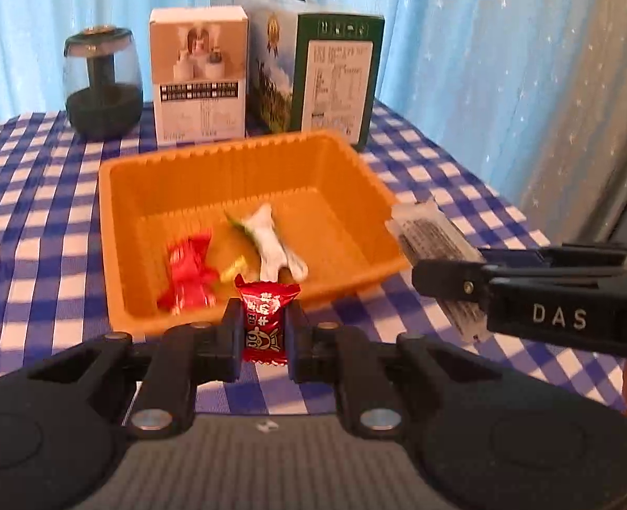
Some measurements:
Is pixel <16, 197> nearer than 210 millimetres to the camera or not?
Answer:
Nope.
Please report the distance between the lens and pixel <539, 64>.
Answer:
31.6 inches.
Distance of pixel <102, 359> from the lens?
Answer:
3.1 inches.
